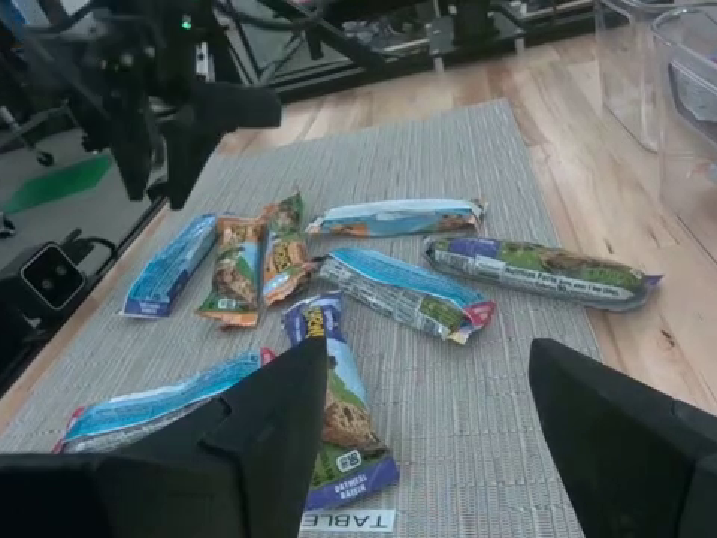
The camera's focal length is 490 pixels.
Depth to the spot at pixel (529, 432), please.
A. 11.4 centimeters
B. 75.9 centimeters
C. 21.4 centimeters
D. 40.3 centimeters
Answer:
C. 21.4 centimeters
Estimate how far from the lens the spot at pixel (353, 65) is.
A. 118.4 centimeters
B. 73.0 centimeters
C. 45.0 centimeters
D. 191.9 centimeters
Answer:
B. 73.0 centimeters
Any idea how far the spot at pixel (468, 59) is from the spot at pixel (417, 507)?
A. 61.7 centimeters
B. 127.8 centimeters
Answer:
A. 61.7 centimeters
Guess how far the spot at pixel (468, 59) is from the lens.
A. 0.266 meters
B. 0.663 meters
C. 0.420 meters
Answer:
B. 0.663 meters
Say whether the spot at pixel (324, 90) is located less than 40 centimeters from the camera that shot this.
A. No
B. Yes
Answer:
A. No
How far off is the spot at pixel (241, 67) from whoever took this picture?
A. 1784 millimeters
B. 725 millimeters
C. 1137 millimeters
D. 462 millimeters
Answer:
B. 725 millimeters
